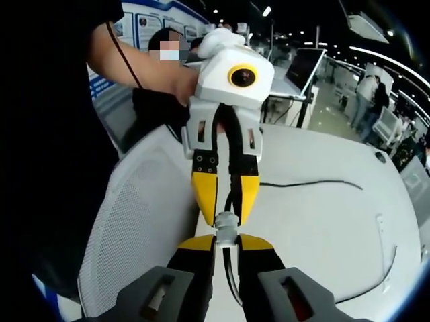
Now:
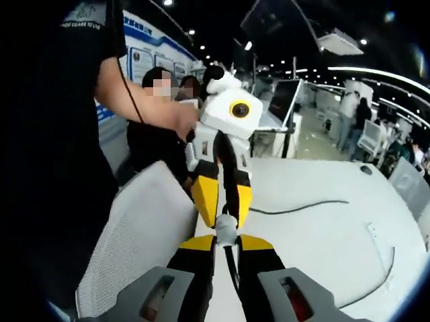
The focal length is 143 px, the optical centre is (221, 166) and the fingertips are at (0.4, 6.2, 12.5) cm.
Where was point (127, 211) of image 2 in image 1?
[128, 183]
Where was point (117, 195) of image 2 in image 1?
[116, 166]
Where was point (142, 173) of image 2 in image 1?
[143, 140]
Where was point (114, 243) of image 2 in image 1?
[114, 220]
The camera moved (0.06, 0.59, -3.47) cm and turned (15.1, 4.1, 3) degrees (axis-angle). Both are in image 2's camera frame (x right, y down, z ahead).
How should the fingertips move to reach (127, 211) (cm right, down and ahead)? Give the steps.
Same point in image 1: (128, 183)
Lens distortion: too large to triangulate
Depth by eye ≈ 22.7 cm
Right of the camera ≈ -18.5 cm
Down from the camera ≈ 8.9 cm
Offset = (right, down, depth) - fingertips = (-18.5, 8.9, 22.7) - (0.4, 6.2, 12.5) = (-18.9, 2.7, 10.2) cm
If I closed now, would that point be between the fingertips? no
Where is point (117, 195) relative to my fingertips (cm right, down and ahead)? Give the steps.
Same point in image 1: (116, 166)
Lens distortion: too large to triangulate
Depth by eye ≈ 21.4 cm
Right of the camera ≈ -19.8 cm
Down from the camera ≈ 5.5 cm
Offset = (right, down, depth) - fingertips = (-19.8, 5.5, 21.4) - (0.4, 6.2, 12.5) = (-20.2, -0.7, 8.9) cm
If I closed now, would that point be between the fingertips? no
